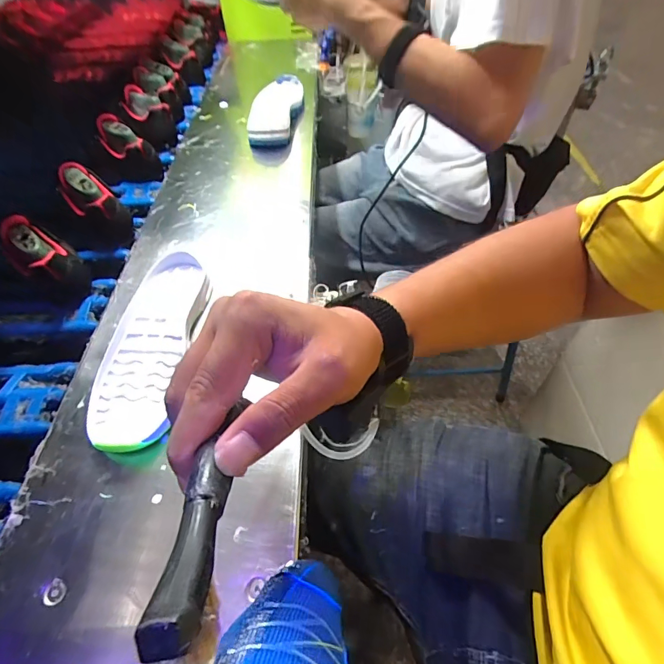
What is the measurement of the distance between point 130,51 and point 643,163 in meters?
1.98

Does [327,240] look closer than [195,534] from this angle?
No

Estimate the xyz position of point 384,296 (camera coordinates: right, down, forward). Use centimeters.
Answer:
(3.3, -2.2, 25.7)

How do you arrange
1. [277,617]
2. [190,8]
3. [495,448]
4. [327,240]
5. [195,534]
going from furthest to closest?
[190,8] → [327,240] → [495,448] → [277,617] → [195,534]

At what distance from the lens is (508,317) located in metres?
0.31

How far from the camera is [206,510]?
0.15 m

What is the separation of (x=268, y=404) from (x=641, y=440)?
9.79 inches

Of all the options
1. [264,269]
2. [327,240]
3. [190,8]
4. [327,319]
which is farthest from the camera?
[190,8]

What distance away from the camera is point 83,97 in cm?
108.1

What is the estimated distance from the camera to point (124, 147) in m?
0.66

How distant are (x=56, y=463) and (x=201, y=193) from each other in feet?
1.36

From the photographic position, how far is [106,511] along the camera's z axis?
332mm

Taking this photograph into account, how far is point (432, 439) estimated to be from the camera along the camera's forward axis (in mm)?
478

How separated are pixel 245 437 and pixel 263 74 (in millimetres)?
1120

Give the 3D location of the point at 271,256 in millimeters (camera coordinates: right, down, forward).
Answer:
(-99, -123, 659)

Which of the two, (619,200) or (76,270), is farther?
(76,270)

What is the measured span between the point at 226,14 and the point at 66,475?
1.16 metres

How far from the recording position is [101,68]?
1.05 m

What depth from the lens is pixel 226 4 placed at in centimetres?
99.7

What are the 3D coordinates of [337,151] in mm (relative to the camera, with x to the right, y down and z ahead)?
(16, -476, 1073)

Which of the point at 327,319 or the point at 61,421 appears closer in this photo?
the point at 327,319

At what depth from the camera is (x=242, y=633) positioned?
0.16m

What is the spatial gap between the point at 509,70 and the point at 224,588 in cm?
57.6
